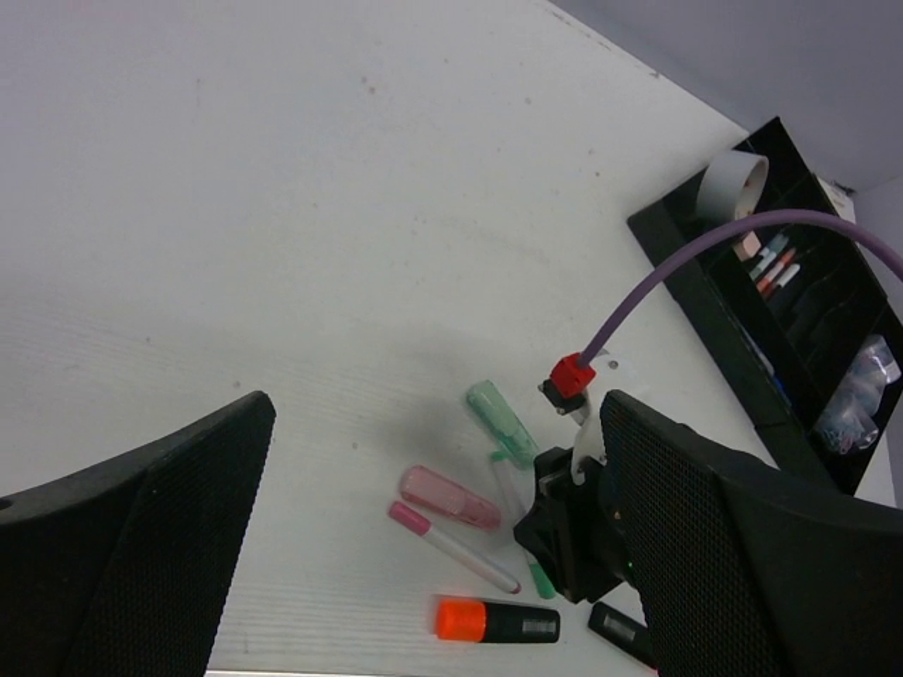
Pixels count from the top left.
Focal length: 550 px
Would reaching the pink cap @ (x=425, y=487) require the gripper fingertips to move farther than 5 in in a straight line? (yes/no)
Yes.
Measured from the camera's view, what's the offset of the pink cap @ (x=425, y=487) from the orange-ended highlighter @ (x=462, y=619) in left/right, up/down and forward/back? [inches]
1.1 in to the left, then 3.5 in up, then 0.8 in forward.
